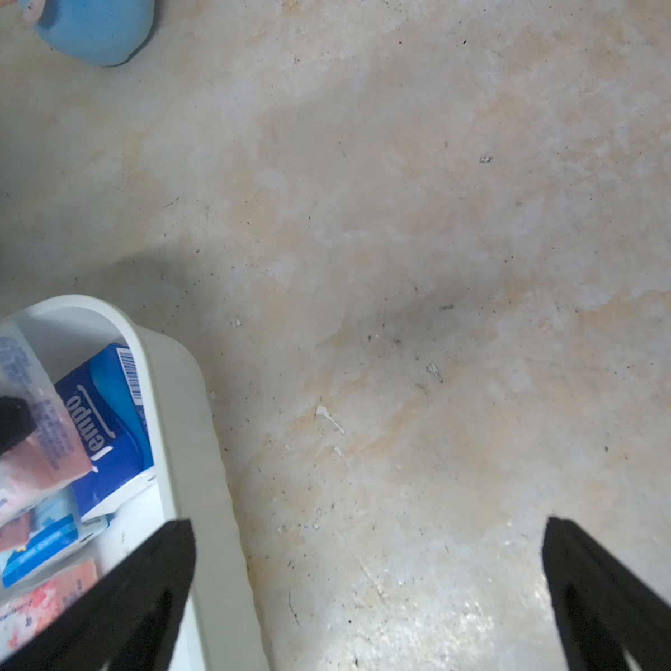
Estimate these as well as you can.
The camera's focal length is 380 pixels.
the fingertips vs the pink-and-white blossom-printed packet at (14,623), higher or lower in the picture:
higher
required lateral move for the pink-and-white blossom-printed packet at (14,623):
left
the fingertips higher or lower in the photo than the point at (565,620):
higher
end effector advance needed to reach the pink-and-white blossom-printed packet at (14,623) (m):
0.044
